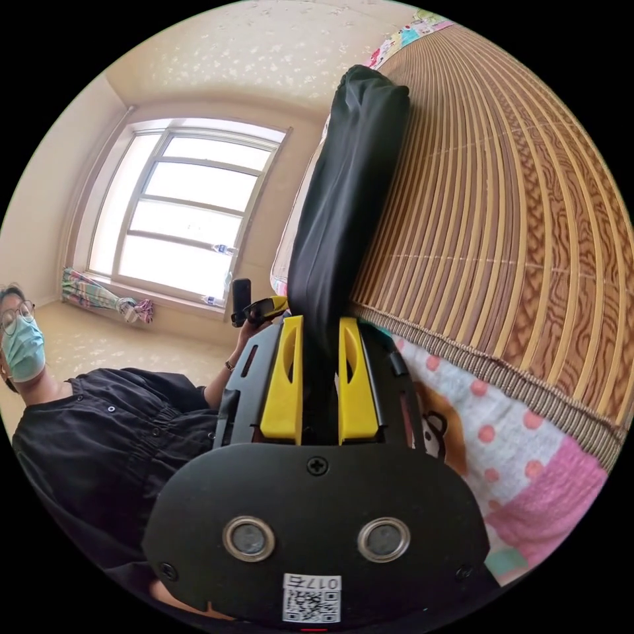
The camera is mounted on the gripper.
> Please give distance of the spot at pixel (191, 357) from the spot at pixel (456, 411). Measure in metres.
about 1.76 metres
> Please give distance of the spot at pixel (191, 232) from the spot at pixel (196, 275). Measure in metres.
about 0.47 metres
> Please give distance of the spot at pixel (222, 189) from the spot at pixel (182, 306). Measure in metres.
about 1.27 metres
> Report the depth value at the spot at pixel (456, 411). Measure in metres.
about 0.07 metres
